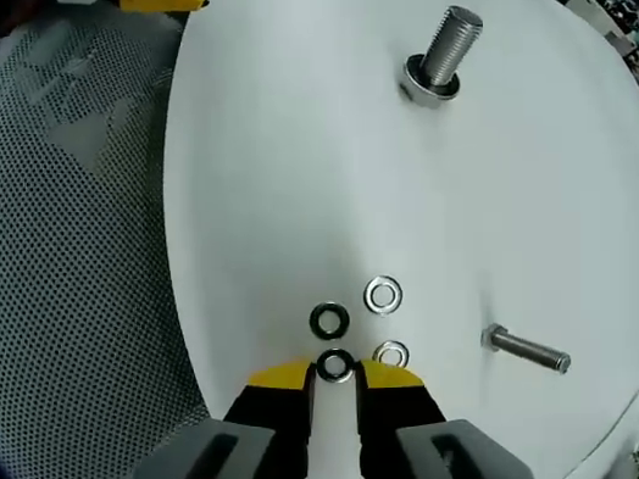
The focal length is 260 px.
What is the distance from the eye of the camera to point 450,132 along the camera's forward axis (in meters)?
0.135

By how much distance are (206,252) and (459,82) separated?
181 mm

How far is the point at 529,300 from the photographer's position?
0.123 meters

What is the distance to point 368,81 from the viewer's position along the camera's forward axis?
140 mm

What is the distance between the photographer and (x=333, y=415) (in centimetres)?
11.8

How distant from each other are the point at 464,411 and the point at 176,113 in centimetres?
27.0

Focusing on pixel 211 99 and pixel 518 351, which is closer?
pixel 518 351

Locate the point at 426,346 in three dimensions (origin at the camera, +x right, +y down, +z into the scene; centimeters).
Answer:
(5.7, 5.7, 12.2)

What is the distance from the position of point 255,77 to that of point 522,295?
0.222 meters

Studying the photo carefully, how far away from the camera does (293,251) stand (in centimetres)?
12.8

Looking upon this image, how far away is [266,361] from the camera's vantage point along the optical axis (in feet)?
0.401

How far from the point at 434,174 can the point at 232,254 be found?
0.119m

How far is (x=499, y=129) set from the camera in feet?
0.446

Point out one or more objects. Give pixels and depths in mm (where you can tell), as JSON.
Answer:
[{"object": "table", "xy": [283, 141], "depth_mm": 135}, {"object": "chair", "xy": [51, 276]}, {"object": "stud", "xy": [444, 50], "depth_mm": 94}]

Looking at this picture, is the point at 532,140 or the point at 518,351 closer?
the point at 518,351

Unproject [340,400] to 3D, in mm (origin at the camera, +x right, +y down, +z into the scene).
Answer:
(11, 87, 119)

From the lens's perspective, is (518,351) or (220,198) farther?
(220,198)

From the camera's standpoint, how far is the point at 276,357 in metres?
0.122
